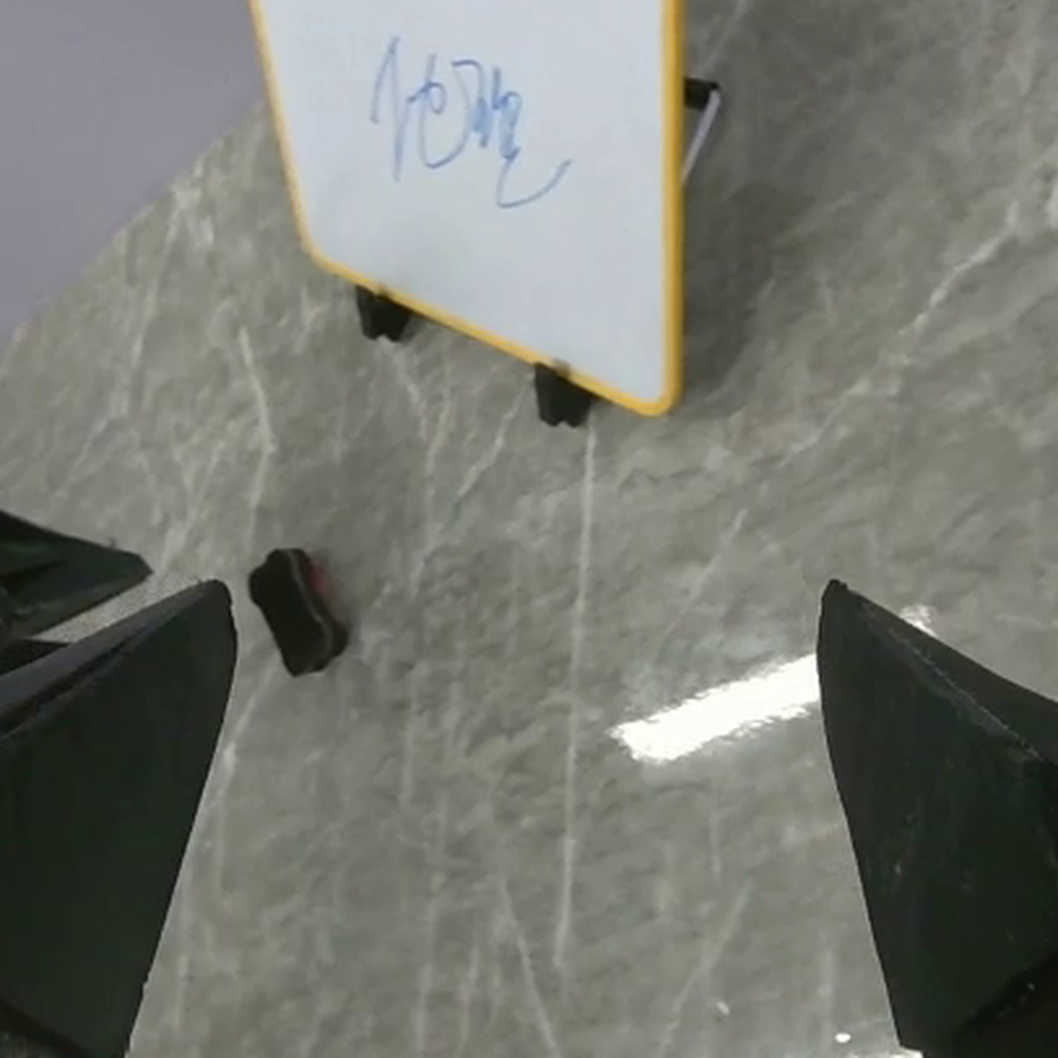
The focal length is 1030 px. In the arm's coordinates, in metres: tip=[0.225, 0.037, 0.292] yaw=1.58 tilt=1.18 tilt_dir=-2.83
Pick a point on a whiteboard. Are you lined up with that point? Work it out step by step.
Whiteboard: pixel (469, 29)
Going straight down, the gripper lands at: (1015, 664)
Error right in the picture ≈ -0.165 m
Error up in the picture ≈ 0.266 m
Picture right, in the arm's axes = (cos(yaw), sin(yaw)) = (cos(1.58), sin(1.58)) = (-0.009, 1.000)
Picture up, in the arm's axes = (-sin(yaw), cos(yaw)) = (-1.000, -0.009)
Move = error right · picture right + error up · picture up = -0.165 · (-0.009, 1.000) + 0.266 · (-1.000, -0.009) = (-0.265, -0.167) m
Goal = tip + move = (0.225, 0.037) + (-0.265, -0.167) = (-0.040, -0.130) m
Length of the move = √((-0.265)² + (-0.167)²) = 0.313 m
Lined up (within 0.02 m)? 0.313 ≥ 0.02, so no
